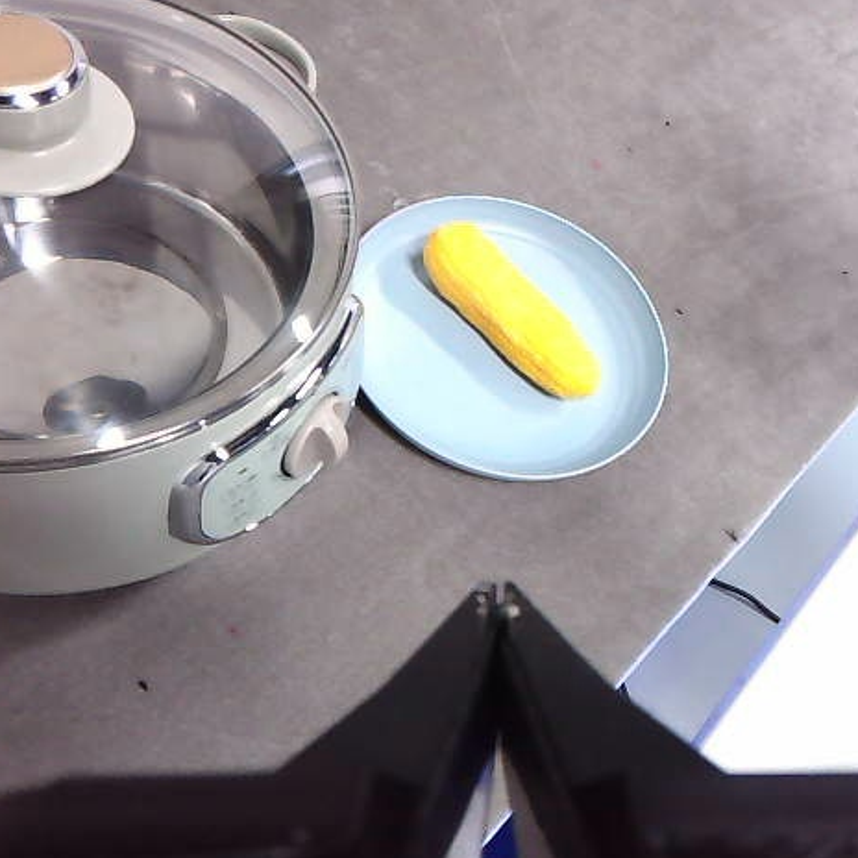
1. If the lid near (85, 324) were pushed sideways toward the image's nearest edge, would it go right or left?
Left
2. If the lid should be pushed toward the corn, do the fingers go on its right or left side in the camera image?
Left
